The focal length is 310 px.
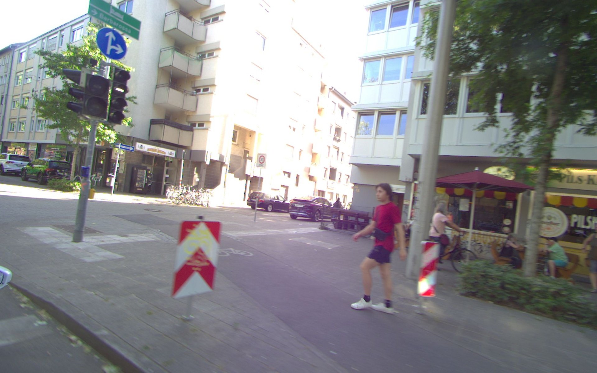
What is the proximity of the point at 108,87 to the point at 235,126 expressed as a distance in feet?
71.9

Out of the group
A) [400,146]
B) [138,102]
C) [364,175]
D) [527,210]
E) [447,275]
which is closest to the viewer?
[447,275]

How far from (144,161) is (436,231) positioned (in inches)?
949

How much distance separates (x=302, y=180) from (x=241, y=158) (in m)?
9.00

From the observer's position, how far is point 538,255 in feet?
19.6

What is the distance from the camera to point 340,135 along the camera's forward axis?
4207 cm

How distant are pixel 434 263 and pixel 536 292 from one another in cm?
275

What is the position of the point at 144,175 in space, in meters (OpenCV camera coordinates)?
(-11.55, -1.38, 22.78)

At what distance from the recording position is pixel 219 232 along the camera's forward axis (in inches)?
390

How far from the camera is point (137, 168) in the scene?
873 inches

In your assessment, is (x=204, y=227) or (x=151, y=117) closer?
(x=204, y=227)

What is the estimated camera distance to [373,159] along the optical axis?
1560cm

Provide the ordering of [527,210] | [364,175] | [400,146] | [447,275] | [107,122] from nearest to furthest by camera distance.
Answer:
1. [107,122]
2. [447,275]
3. [527,210]
4. [400,146]
5. [364,175]

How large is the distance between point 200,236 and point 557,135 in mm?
8457

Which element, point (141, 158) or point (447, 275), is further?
point (141, 158)

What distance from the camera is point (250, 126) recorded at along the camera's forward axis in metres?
26.7

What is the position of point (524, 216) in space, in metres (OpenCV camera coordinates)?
(7.60, 0.69, 10.39)

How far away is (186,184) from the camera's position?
78.9 ft

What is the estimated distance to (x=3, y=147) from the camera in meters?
39.6

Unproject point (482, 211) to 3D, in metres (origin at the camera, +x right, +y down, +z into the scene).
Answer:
(10.50, 0.91, 17.61)

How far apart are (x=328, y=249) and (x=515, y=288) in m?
4.78

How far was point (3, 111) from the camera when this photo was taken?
134 feet
